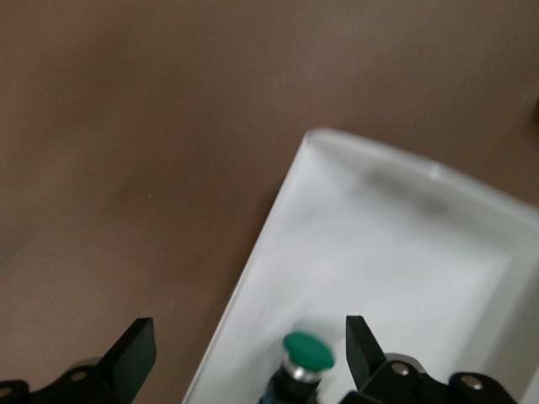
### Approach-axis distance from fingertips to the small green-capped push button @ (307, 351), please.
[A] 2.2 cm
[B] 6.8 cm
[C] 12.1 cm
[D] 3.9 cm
[B] 6.8 cm

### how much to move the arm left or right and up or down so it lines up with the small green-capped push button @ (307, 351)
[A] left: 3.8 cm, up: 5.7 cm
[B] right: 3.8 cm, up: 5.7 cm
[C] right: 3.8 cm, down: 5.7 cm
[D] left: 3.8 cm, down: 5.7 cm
[C] right: 3.8 cm, down: 5.7 cm

